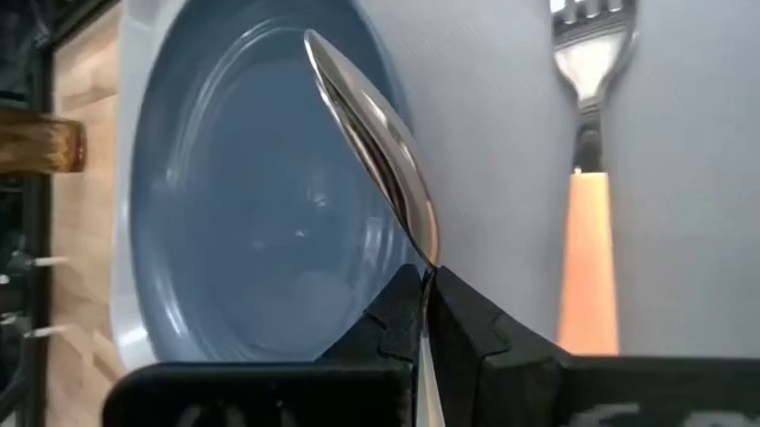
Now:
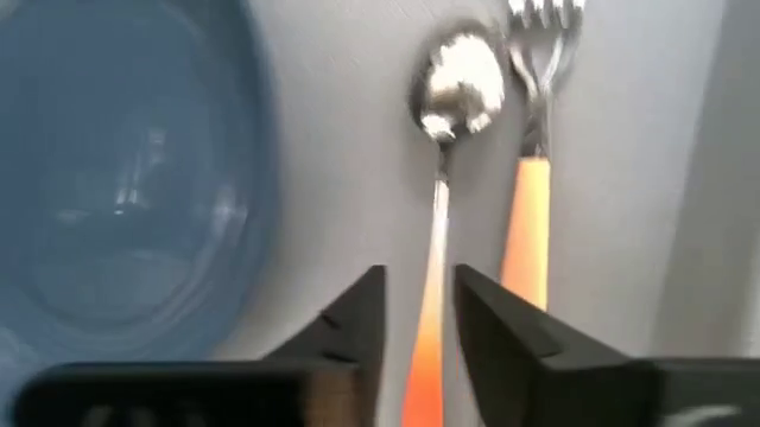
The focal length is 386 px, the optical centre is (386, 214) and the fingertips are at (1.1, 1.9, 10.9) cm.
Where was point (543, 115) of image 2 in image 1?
[595, 125]
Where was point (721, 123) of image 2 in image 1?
out of view
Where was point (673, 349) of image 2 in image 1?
out of view
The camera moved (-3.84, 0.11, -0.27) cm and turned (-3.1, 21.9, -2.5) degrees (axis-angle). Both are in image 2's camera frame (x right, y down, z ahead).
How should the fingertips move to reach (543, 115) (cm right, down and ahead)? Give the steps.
Match in image 1: (595, 125)
Lens distortion: small
Without the rotation = (595, 125) rotated by (3.1, -21.9, 2.5) degrees = (435, 120)
Shift in x = 435 − 543 = -108 px
Pixels from centre = 435 − 386 = 49 px
Depth = (focal length × move right − pixels from centre × move ahead) / shift = (386 × (-3.84) − 49 × (-0.27)) / (-108) = (-1482.24 − (-13.23)) / (-108) = -1469.01 / (-108) = 13.6 cm
Right of the camera = (x − centre x) × depth / focal length = (543 − 386) × 13.6 / 386 = 5.5 cm
Down from the camera = (y − centre y) × depth / focal length = (115 − 214) × 13.6 / 386 = -3.5 cm
Offset = (right, down, depth) − fingertips = (5.5, -3.5, 13.6) − (1.1, 1.9, 10.9) = (4.4, -5.4, 2.7) cm
If I closed now, would that point be between the fingertips? no
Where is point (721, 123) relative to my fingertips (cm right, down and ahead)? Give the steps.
Match in image 1: out of view, so can't triangulate
Depth by eye ≈ 11.9 cm
Right of the camera ≈ 10.5 cm
Down from the camera ≈ -2.8 cm
Offset = (right, down, depth) − fingertips = (10.5, -2.8, 11.9) − (1.1, 1.9, 10.9) = (9.4, -4.7, 1.0) cm
If I closed now, would that point be between the fingertips? no
